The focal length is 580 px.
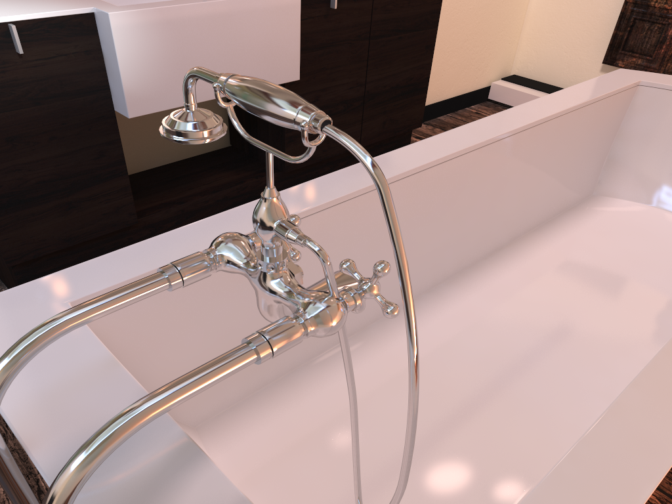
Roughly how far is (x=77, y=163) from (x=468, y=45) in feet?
7.98

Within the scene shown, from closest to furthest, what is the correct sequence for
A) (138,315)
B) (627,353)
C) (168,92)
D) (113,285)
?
(113,285), (138,315), (627,353), (168,92)

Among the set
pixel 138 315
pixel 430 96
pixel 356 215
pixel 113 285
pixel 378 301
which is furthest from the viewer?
pixel 430 96

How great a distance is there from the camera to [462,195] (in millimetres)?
1454

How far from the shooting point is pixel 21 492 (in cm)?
66

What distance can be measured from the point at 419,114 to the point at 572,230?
110 cm

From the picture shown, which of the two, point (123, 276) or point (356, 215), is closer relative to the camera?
point (123, 276)

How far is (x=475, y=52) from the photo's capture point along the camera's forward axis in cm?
338

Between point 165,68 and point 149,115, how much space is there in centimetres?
58

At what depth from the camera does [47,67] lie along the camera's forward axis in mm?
1471

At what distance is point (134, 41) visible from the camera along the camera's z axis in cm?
151

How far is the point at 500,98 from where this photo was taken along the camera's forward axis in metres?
3.62

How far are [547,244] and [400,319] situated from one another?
604 mm

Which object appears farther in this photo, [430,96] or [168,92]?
[430,96]

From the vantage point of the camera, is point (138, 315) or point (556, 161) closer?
point (138, 315)

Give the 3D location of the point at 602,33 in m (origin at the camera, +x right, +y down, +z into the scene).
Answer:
(1.50, -1.36, 3.27)

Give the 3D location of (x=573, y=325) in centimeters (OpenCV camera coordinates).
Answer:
(58, 12, 143)

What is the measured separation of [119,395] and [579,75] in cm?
351

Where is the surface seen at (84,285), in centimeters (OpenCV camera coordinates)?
(-37, 1, 86)

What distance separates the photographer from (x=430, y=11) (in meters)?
2.37

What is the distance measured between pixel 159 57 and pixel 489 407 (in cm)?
124

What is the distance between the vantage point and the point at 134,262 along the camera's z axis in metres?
0.92

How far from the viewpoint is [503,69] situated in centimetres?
368
